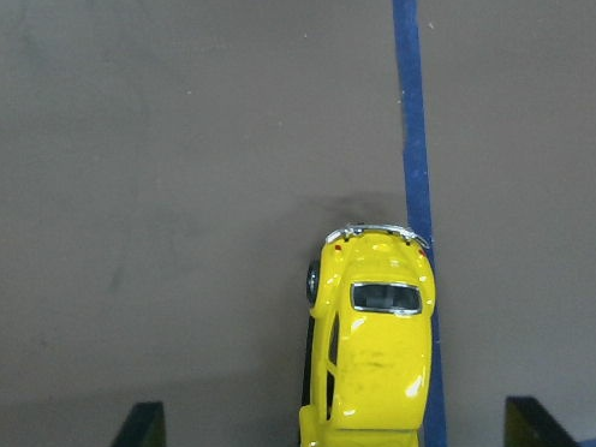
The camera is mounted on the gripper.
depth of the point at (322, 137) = 22.2cm
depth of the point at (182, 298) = 22.4cm
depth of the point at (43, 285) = 21.7cm
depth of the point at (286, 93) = 21.8cm
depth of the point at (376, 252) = 21.0cm
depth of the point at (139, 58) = 20.9cm
